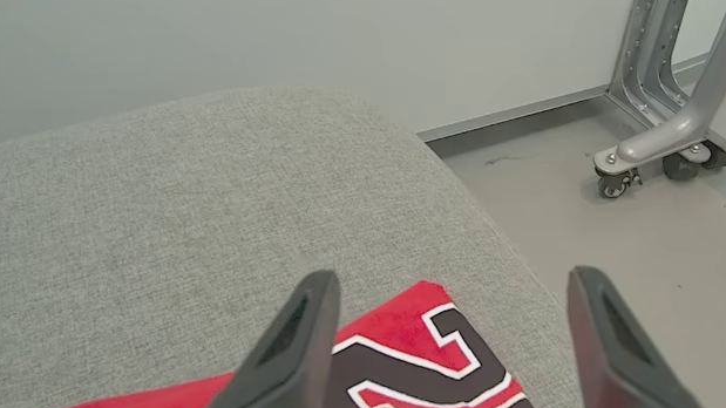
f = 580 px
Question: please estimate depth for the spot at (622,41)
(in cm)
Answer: 84.3

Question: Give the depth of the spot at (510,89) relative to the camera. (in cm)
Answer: 82.5

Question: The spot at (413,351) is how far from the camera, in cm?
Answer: 19.6

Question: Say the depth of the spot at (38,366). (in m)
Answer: 0.222

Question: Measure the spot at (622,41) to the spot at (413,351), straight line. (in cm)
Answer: 80.3

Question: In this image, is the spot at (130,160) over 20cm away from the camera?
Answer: yes

